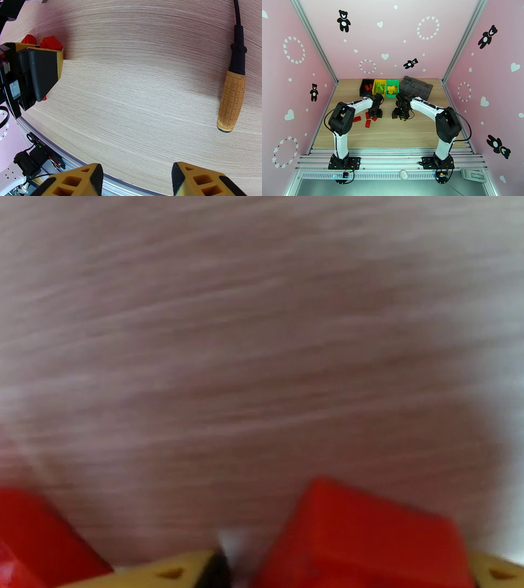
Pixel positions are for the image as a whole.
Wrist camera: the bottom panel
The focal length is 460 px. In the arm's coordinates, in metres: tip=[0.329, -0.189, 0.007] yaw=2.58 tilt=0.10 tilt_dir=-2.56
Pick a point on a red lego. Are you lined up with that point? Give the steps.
Red lego: at (361, 546)
Going straight down, the gripper lands at: (343, 572)
Offset right in the picture ≈ 0.001 m
Offset up in the picture ≈ 0.024 m
Picture right, in the arm's axes = (cos(yaw), sin(yaw)) = (cos(2.58), sin(2.58)) = (-0.846, 0.533)
Picture up, in the arm's axes = (-sin(yaw), cos(yaw)) = (-0.533, -0.846)
Move = offset right × picture right + offset up × picture up = 0.001 × (-0.846, 0.533) + 0.024 × (-0.533, -0.846) = (-0.014, -0.020) m
New position = tip + move = (0.329, -0.189) + (-0.014, -0.020) = (0.315, -0.209) m
Distance to move = √((-0.014)² + (-0.020)²) = 0.024 m
Lined up (within 0.02 m)? 0.024 ≥ 0.02, so no
